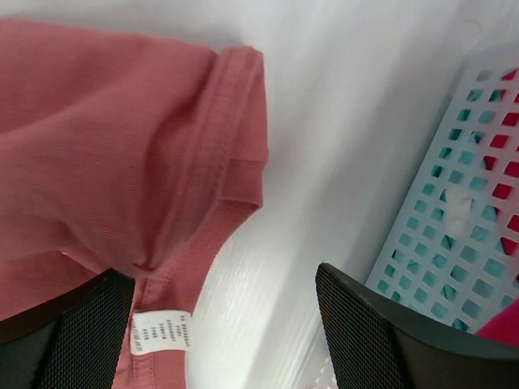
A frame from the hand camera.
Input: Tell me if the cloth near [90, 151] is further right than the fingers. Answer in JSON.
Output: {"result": false}
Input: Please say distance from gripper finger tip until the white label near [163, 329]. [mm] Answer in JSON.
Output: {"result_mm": 52}
